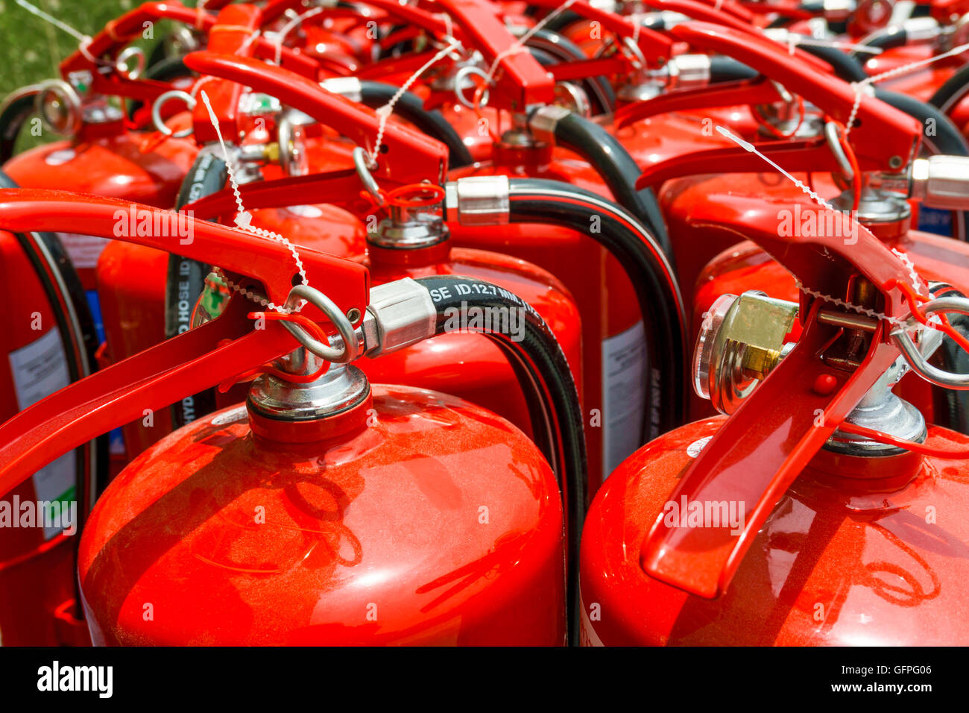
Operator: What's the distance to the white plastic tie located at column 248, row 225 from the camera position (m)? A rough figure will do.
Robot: 0.39 m
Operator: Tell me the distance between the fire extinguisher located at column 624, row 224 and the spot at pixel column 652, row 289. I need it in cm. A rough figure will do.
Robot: 3 cm
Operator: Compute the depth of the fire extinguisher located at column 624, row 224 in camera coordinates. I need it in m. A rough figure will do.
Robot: 0.53 m
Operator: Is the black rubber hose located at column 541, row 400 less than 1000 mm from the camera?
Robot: yep
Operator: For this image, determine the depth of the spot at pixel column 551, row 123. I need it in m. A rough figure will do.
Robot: 0.61 m
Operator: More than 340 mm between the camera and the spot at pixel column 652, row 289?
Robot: yep
